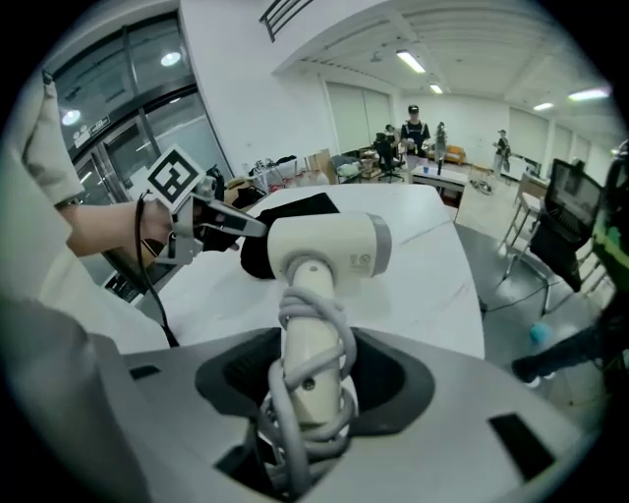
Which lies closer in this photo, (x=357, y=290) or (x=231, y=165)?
(x=357, y=290)

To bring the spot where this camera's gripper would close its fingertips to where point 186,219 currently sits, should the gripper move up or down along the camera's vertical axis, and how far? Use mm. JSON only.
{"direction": "up", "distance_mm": 97}

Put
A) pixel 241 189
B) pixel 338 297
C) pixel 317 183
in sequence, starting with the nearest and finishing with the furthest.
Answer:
1. pixel 338 297
2. pixel 241 189
3. pixel 317 183

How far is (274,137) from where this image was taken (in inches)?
80.99

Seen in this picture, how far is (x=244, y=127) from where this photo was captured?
1.72m

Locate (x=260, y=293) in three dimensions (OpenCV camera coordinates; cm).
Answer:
(-9.9, 7.0, 25.5)

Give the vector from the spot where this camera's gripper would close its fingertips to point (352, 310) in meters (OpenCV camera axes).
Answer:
(0.057, 0.024, 0.087)

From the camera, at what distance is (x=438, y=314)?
0.505 feet

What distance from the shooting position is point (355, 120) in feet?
9.64

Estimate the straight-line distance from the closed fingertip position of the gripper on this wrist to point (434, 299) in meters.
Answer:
0.18

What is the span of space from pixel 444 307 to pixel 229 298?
0.35 metres

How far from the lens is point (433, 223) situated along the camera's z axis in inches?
11.11

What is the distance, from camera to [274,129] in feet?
6.53

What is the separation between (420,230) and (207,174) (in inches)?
76.17

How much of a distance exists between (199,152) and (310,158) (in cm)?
179.1

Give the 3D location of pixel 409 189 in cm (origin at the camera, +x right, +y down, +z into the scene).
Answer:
(31.2, -21.8, 42.9)

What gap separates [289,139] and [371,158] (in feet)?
7.49

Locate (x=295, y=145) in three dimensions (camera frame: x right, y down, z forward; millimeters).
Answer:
(-372, -1961, 2339)

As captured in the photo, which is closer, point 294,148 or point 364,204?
point 364,204

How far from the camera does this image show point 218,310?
0.791 ft

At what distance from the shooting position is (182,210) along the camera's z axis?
0.475 feet

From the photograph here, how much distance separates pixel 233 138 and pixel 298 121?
3.936ft

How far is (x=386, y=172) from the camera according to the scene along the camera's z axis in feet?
10.24

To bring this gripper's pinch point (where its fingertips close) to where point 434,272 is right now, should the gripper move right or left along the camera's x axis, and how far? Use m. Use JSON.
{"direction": "right", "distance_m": 0.196}

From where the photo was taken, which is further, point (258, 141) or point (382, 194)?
point (258, 141)

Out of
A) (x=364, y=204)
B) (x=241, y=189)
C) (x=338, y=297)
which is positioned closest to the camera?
(x=338, y=297)

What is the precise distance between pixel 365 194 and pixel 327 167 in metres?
2.94
